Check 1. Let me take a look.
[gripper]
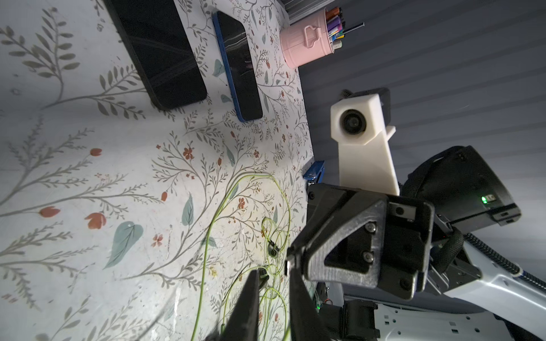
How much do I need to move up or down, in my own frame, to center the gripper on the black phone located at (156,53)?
100 millimetres up

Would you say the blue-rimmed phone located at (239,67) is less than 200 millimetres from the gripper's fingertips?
No

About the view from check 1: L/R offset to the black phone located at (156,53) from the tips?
114 millimetres to the left

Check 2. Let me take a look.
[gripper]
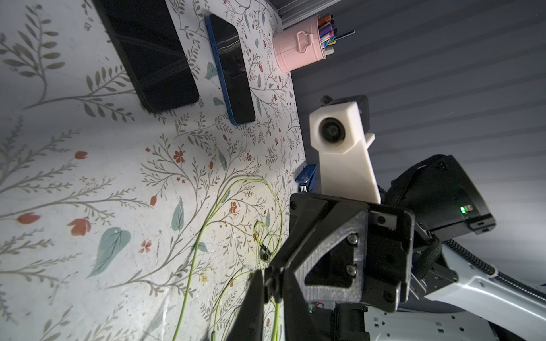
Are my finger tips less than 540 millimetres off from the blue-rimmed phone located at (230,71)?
Yes

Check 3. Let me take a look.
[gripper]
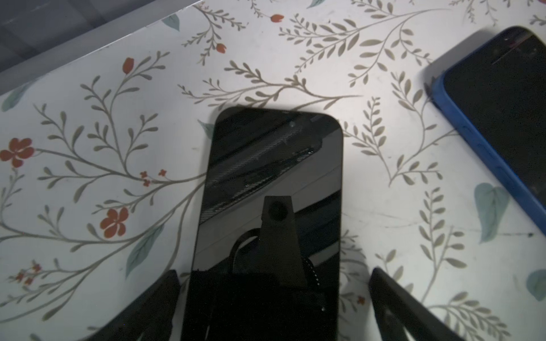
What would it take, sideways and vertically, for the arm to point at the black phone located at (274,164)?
1 millimetre to the right, 41 millimetres up

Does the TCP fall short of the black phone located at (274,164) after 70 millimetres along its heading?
No

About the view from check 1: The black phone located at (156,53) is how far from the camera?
188 millimetres

